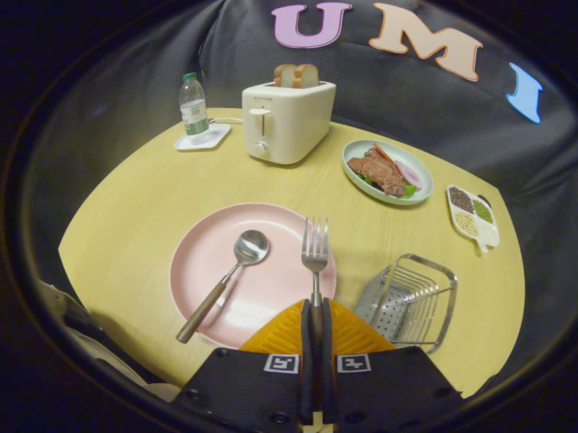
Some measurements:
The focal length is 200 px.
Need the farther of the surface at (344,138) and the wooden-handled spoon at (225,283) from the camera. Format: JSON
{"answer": "surface at (344,138)"}

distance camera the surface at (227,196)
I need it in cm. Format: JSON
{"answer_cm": 33.4}

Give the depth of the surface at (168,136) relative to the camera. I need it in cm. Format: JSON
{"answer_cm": 50.0}

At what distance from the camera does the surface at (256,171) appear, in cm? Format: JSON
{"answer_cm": 37.4}

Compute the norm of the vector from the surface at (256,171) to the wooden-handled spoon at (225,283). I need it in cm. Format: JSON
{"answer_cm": 24.7}

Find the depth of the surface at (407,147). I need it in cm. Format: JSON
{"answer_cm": 47.0}

